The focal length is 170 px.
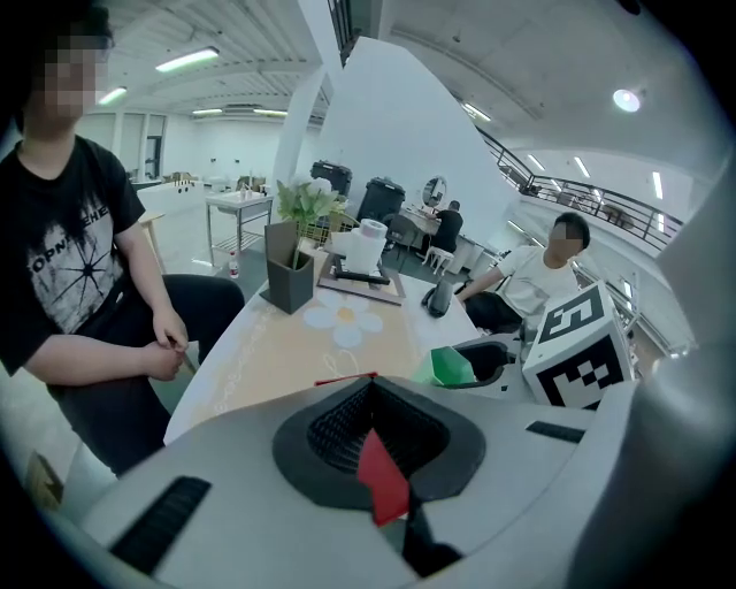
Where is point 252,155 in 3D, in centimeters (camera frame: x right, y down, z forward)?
(-285.8, -335.6, 309.9)

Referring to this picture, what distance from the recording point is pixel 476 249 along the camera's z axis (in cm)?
312.9

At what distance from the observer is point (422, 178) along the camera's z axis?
8.859 feet

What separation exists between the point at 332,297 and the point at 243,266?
154.9 centimetres

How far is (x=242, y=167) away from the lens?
3210 mm

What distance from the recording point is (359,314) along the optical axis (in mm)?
394

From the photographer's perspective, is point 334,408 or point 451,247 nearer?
point 334,408

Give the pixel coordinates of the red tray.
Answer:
(382,476)

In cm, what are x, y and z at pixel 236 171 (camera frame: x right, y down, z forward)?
(-339.6, -309.2, 324.1)

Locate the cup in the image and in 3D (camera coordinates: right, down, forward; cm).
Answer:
(451, 368), at (9.8, 9.1, 18.6)

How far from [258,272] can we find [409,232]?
6.520 ft

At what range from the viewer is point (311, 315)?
345 millimetres

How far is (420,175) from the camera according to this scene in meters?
2.665

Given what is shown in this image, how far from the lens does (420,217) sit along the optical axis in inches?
109.33

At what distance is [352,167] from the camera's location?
8.084 ft

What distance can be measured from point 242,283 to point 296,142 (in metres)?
1.836

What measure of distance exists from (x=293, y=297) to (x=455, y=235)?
3.009 metres

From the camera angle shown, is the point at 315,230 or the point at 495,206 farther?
the point at 495,206

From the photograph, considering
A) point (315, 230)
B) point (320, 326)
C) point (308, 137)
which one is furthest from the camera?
point (308, 137)
